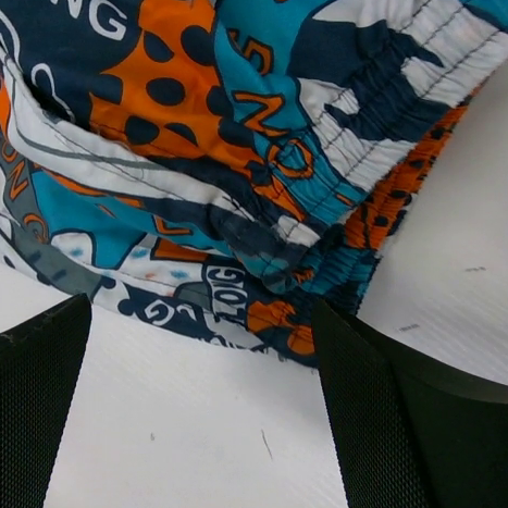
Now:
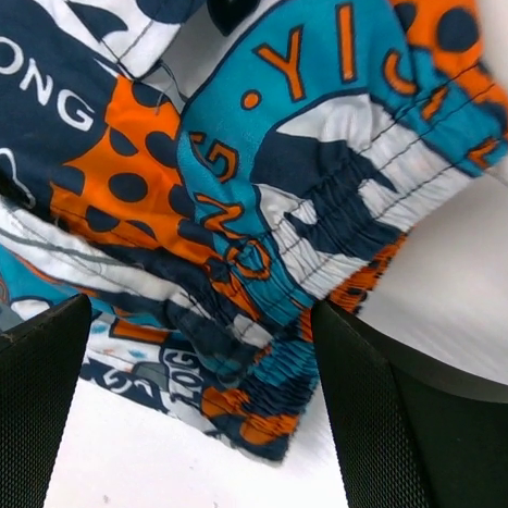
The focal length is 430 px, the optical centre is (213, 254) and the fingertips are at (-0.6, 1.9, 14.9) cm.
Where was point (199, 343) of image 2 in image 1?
[244, 244]
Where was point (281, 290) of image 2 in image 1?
[326, 187]
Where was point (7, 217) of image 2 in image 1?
[49, 131]
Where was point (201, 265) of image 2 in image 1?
[242, 170]
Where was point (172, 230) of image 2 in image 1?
[213, 130]
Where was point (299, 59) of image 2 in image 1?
out of view
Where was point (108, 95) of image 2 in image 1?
out of view
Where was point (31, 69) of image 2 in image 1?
out of view
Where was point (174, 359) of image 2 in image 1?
[217, 275]
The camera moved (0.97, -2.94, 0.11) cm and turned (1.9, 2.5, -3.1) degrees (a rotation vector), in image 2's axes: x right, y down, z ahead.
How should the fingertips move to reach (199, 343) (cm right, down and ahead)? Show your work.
Same point in image 1: (244, 244)
Lens distortion: small
With the camera's turn undone = (244, 244) rotated by (-1.9, -2.5, 3.1) degrees = (225, 259)
Parallax in y = 259 - 343 = -84 px
Pixels from centre = 259 - 254 = 5 px
Depth = (focal length × move down - pixels from centre × move ahead) / parallax = (430 × (-2.94) - 5 × 0.11) / (-84) = (-1264.2 - 0.55) / (-84) = -1264.75 / (-84) = 15.1 cm
Right of the camera = (x - centre x) × depth / focal length = (199 - 213) × 15.1 / 430 = -0.5 cm
Down from the camera = (y - centre y) × depth / focal length = (343 - 254) × 15.1 / 430 = 3.1 cm
From the fingertips = (right, down, depth) - fingertips = (-0.5, 3.1, 15.1) - (-0.6, 1.9, 14.9) = (0.1, 1.2, 0.2) cm
Between the fingers? yes
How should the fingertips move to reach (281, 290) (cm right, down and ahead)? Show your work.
Same point in image 1: (326, 187)
Lens distortion: small
With the camera's turn undone = (326, 187) rotated by (-1.9, -2.5, 3.1) degrees = (309, 208)
Parallax in y = 208 - 290 = -82 px
Pixels from centre = 208 - 254 = -46 px
Depth = (focal length × move down - pixels from centre × move ahead) / parallax = (430 × (-2.94) - (-46) × 0.11) / (-82) = (-1264.2 - (-5.06)) / (-82) = -1259.14 / (-82) = 15.4 cm
Right of the camera = (x - centre x) × depth / focal length = (281 - 213) × 15.4 / 430 = 2.4 cm
Down from the camera = (y - centre y) × depth / focal length = (290 - 254) × 15.4 / 430 = 1.3 cm
From the fingertips = (right, down, depth) - fingertips = (2.4, 1.3, 15.4) - (-0.6, 1.9, 14.9) = (3.0, -0.6, 0.5) cm
Between the fingers? maybe
